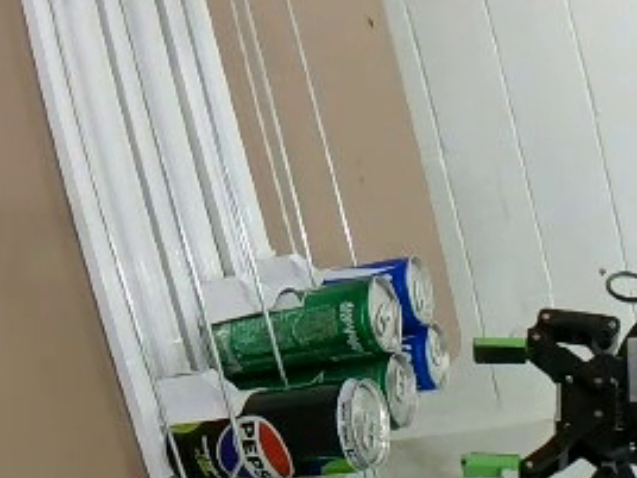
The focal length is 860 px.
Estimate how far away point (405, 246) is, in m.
1.016
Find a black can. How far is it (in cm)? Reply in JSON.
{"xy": [326, 429], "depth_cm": 48.5}
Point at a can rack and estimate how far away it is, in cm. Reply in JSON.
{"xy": [136, 84], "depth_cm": 55.5}
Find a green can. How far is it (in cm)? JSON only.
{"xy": [343, 322], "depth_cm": 54.3}
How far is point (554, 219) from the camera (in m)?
2.007
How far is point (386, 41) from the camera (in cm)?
105.5
